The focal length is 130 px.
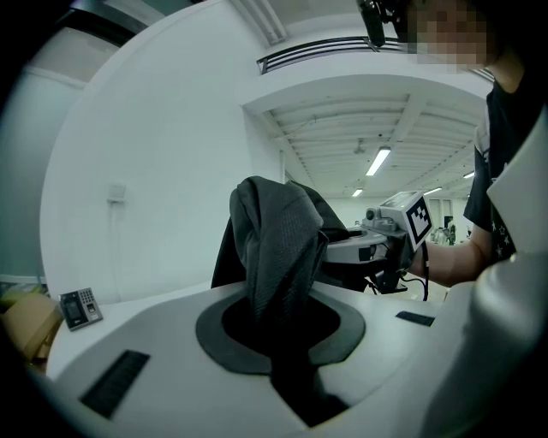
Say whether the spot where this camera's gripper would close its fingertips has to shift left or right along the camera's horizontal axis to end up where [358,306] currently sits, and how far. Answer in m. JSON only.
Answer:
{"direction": "right", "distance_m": 0.041}

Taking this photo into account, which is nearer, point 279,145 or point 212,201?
point 212,201

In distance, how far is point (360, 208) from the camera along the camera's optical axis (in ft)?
14.237

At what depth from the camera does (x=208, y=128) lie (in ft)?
2.697

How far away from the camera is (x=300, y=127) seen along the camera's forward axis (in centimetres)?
173.9

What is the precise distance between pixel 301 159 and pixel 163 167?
112.67 inches

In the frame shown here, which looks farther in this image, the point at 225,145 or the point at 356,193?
the point at 356,193

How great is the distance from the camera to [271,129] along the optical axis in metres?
1.677

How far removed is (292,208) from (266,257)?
0.038 metres

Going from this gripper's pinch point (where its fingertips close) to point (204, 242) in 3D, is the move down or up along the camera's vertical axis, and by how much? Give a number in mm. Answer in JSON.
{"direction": "down", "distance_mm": 121}

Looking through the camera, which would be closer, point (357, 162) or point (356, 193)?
point (357, 162)

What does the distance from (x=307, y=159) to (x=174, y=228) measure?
299.0 cm

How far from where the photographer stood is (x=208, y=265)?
34.51 inches

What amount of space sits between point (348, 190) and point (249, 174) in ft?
13.815

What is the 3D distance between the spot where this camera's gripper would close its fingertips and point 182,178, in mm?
881

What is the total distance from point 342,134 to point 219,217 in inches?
91.21

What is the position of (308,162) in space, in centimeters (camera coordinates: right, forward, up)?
(84.6, 302.2, 138.6)

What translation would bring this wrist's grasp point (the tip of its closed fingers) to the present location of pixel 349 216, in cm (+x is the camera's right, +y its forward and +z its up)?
(276.8, 428.3, 10.8)

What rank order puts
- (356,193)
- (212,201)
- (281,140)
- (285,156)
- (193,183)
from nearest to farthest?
(193,183) → (212,201) → (281,140) → (285,156) → (356,193)

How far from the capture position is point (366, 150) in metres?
2.108

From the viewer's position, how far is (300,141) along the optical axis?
2.204 metres

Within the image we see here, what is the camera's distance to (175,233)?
25.86 inches

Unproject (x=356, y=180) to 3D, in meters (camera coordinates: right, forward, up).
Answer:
(2.694, 3.756, 1.236)

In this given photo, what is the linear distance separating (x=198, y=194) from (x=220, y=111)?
0.787 m

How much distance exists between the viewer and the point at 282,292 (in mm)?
71

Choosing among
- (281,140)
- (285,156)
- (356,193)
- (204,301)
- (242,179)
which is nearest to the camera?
(204,301)

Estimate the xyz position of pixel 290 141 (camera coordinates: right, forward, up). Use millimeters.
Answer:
(302, 2232, 1461)
